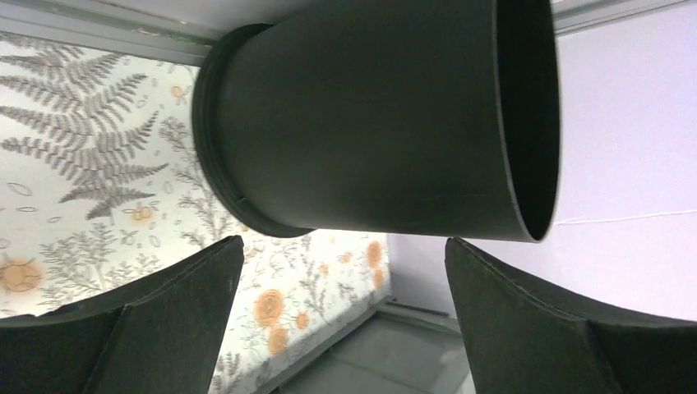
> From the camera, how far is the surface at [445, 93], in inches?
7.0 in
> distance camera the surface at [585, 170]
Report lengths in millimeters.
407 mm
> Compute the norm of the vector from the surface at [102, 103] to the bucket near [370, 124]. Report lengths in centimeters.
20.1 cm
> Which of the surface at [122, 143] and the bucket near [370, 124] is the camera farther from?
The surface at [122, 143]
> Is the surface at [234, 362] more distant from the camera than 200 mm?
Yes
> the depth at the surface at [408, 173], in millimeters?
212 mm
